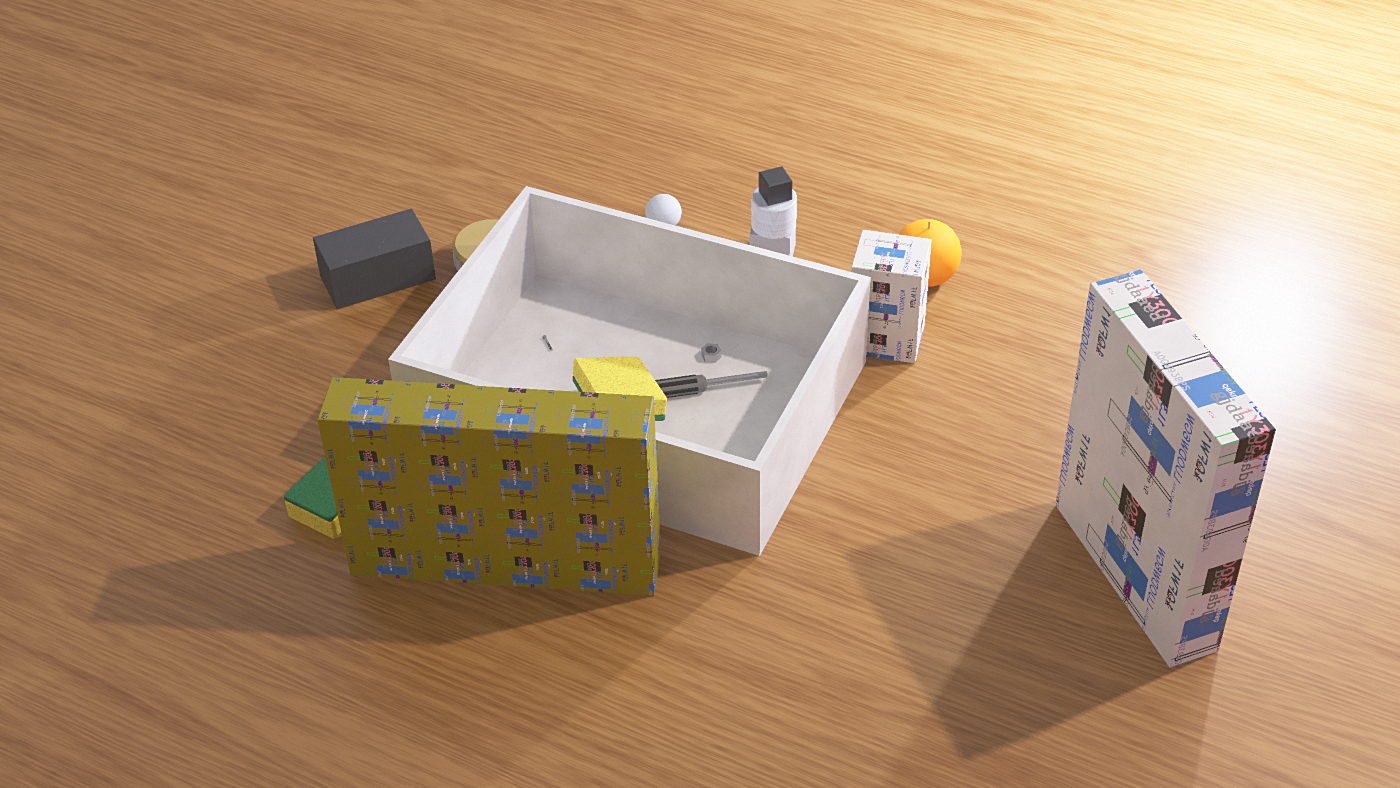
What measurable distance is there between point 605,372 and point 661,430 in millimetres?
86

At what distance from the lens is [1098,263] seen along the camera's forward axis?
7.392ft

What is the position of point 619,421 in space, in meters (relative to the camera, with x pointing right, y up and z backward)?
(-0.072, -0.025, -1.779)

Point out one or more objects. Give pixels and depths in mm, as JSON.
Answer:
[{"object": "nut", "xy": [713, 350], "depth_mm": 2151}, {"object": "cube", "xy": [775, 185], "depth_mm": 2181}]

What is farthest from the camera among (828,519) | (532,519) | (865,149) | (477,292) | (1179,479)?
(865,149)

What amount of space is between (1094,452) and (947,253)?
1.282ft

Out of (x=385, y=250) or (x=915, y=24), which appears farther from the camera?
(x=915, y=24)

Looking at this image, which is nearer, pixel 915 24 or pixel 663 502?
pixel 663 502

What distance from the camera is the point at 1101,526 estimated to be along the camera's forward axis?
189.8cm

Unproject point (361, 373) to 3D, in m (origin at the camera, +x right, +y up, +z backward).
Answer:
(-0.364, 0.022, -2.144)

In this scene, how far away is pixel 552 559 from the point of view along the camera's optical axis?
1.889 metres

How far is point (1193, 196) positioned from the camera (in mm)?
2337

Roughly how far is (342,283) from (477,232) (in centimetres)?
16.6

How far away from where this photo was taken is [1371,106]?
2458mm

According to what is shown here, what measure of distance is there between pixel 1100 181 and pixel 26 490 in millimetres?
1256

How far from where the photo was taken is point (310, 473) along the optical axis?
1.994 m

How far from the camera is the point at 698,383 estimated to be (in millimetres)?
2095

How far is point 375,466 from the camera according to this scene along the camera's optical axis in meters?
1.824
